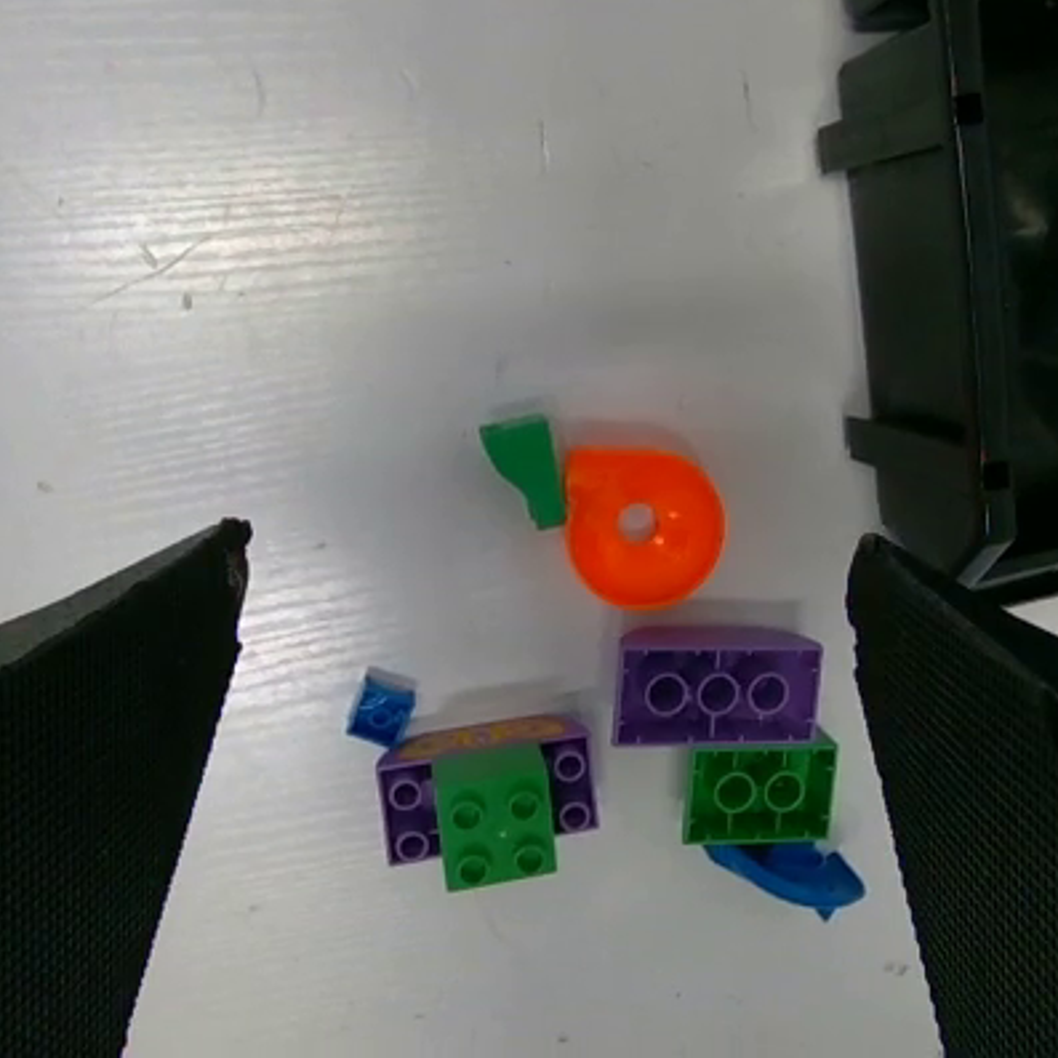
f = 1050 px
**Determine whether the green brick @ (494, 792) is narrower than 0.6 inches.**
no

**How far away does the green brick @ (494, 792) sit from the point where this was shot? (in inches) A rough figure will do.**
Around 11 inches.

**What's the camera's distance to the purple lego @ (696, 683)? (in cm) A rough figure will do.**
It's about 31 centimeters away.

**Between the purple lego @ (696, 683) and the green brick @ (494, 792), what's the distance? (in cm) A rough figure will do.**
7 centimeters

